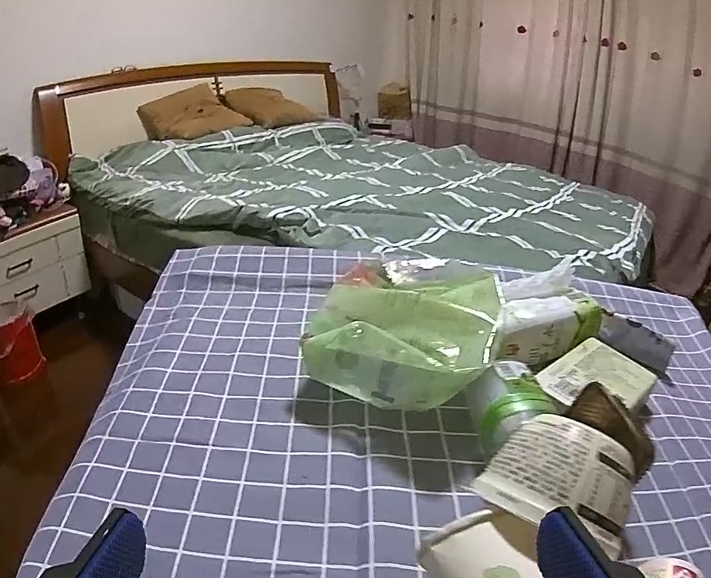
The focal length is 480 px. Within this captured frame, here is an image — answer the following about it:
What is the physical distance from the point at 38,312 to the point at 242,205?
1024 millimetres

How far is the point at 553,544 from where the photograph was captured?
0.299 feet

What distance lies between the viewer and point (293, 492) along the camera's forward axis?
26.4 cm

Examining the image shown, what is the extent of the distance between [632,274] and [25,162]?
229.5 centimetres

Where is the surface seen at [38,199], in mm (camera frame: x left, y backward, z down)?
(1277, -1647, -433)

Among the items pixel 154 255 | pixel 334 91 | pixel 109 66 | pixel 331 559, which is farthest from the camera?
pixel 334 91

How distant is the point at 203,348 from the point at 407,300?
17.8 cm

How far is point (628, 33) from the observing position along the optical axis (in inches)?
92.19

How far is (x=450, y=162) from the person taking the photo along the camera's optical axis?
2.20 m

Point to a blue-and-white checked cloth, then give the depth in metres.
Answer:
(245, 432), 0.308 metres

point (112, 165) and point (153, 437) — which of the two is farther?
point (112, 165)

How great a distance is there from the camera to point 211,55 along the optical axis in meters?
2.38

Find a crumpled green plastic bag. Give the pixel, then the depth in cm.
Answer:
(399, 345), 30.9 cm

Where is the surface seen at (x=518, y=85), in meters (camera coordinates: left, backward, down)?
(-1.090, -2.926, -1.417)

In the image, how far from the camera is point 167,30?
83.19 inches

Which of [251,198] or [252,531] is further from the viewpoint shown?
[251,198]

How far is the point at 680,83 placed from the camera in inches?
88.26

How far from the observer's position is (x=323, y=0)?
2.82 meters

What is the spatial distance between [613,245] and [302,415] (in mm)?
1327
